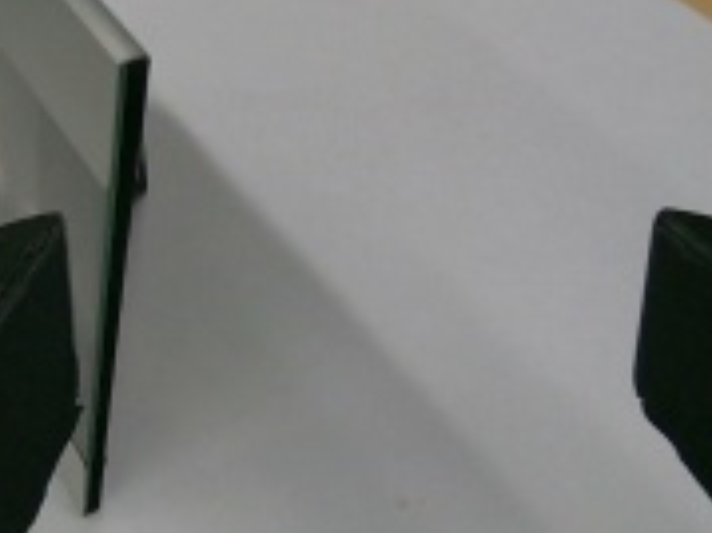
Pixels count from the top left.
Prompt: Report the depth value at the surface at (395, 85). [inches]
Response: 14.0 in

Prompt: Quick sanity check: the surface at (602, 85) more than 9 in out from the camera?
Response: Yes

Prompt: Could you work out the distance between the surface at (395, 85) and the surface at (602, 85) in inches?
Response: 3.4 in

